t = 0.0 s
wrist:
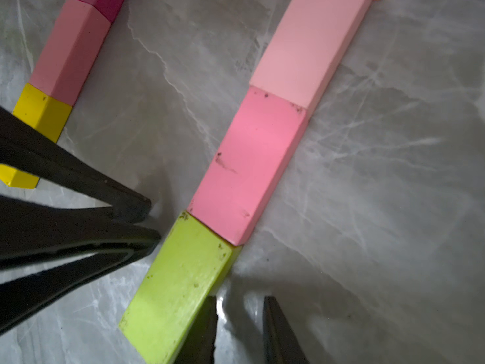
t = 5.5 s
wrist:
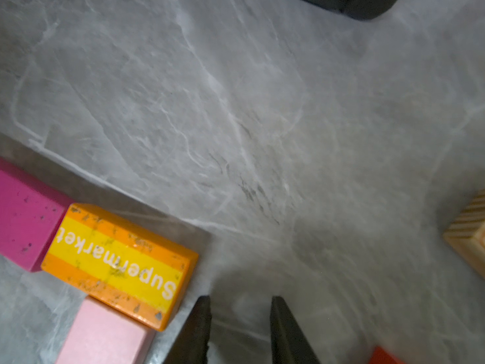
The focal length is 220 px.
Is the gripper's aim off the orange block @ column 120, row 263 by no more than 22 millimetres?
nope
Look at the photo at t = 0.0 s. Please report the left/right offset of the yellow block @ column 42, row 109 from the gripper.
left by 126 millimetres
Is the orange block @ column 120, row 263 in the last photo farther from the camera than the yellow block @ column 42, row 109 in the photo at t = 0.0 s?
nope
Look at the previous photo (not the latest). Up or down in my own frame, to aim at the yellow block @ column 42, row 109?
up
